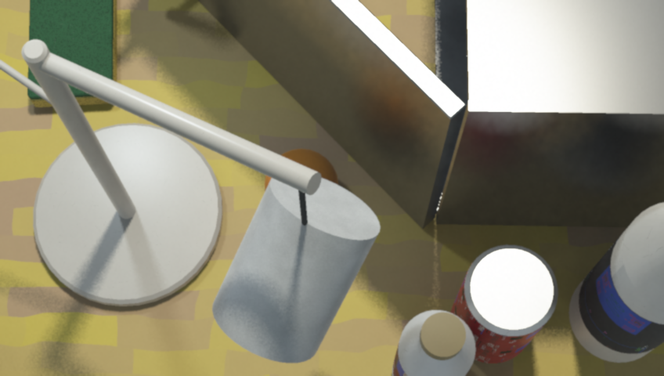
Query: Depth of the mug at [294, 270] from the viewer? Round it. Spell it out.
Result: Sixty-seven centimetres
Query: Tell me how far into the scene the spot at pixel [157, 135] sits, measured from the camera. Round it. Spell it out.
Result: Ninety-eight centimetres
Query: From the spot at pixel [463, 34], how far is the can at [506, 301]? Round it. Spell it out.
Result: Twenty-eight centimetres
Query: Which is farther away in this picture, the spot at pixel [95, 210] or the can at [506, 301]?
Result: The spot at pixel [95, 210]
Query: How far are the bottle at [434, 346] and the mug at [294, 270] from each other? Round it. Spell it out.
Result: Fifteen centimetres
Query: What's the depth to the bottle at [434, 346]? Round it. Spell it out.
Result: Seventy-seven centimetres
